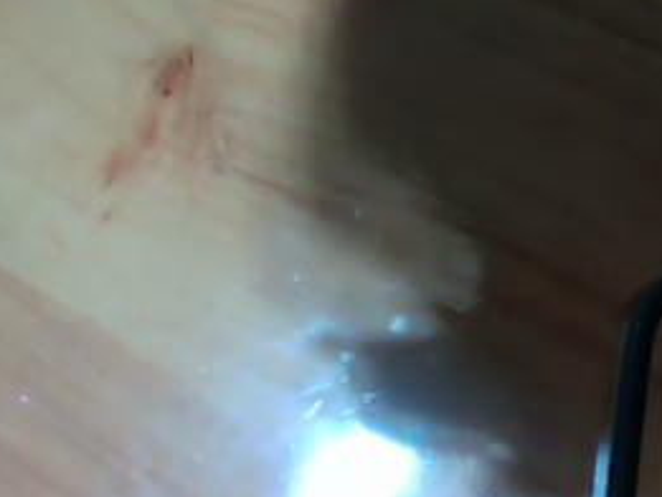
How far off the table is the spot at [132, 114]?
Its height is 0.0cm.
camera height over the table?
It's 37.0cm up.
